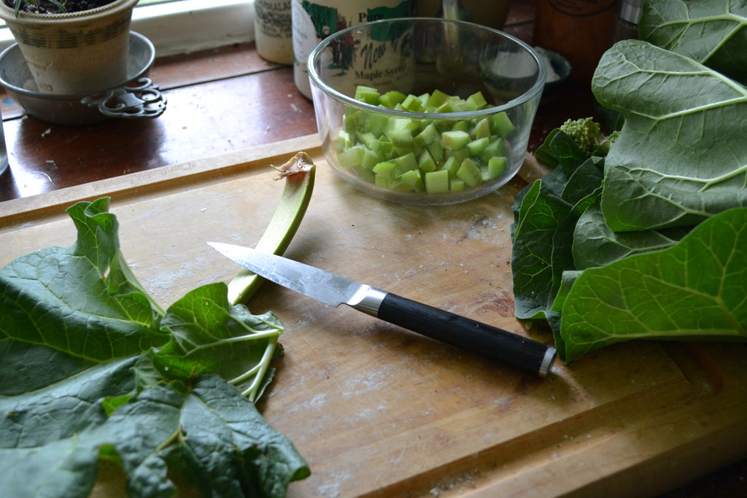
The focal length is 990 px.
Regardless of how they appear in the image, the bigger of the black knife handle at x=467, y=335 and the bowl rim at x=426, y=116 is the bowl rim.
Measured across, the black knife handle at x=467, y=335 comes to 1.7 cm.
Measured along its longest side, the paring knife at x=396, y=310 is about 20.6 cm.
